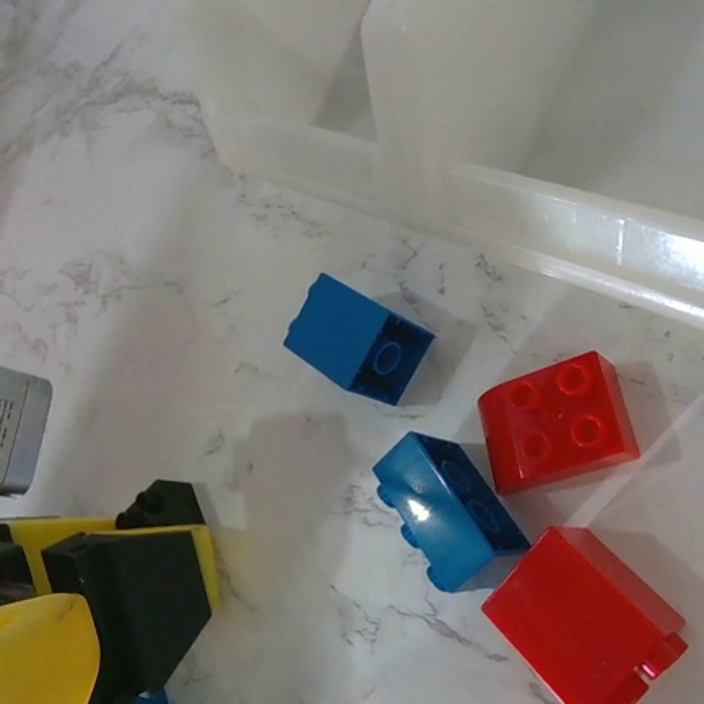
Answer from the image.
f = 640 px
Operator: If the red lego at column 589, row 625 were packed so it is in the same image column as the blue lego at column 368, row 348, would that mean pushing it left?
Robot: yes
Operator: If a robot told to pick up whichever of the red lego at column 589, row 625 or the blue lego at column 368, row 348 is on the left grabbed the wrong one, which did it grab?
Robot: the red lego
